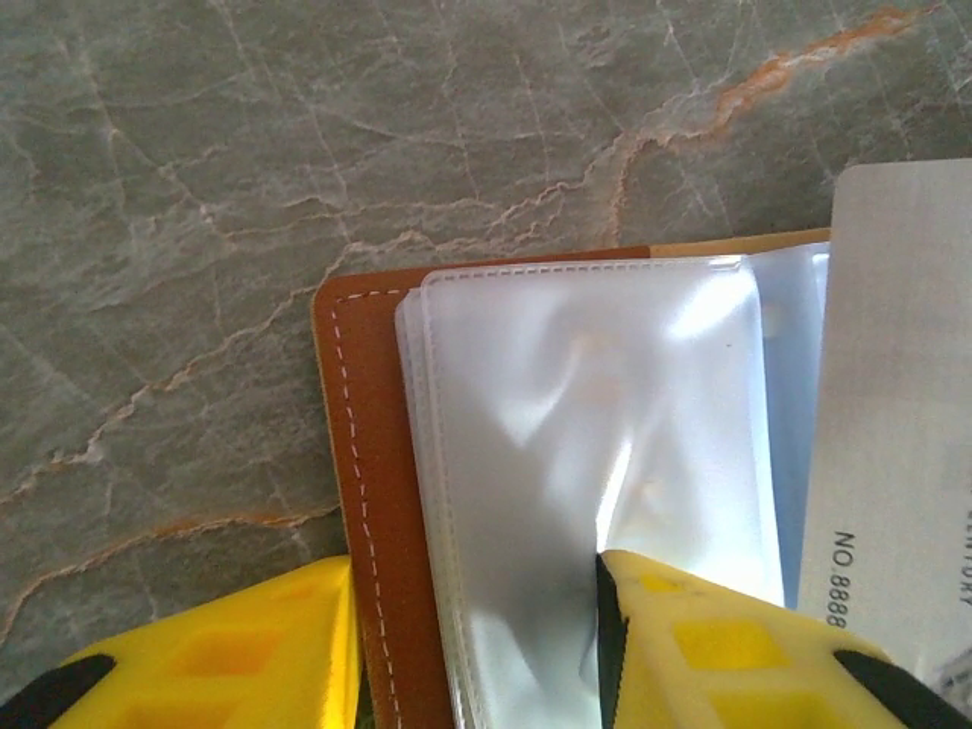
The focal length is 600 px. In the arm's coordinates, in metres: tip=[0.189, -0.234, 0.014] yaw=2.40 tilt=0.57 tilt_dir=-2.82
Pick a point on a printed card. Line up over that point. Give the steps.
Printed card: pixel (896, 395)
Spot straight below the gripper: (486, 587)
Error right in the picture ~ 0.059 m
Error up in the picture ~ 0.029 m
Picture right, in the arm's axes = (cos(yaw), sin(yaw)) = (cos(2.40), sin(2.40)) = (-0.737, 0.675)
Picture up, in the arm's axes = (-sin(yaw), cos(yaw)) = (-0.675, -0.737)
Move = error right * picture right + error up * picture up = 0.059 * (-0.737, 0.675) + 0.029 * (-0.675, -0.737) = (-0.063, 0.018) m
New position = tip + move = (0.189, -0.234) + (-0.063, 0.018) = (0.126, -0.216) m
Distance to move = sqrt((-0.063)**2 + 0.018**2) = 0.066 m
Lined up to begin with (within 0.02 m)? 0.066 >= 0.02, so no
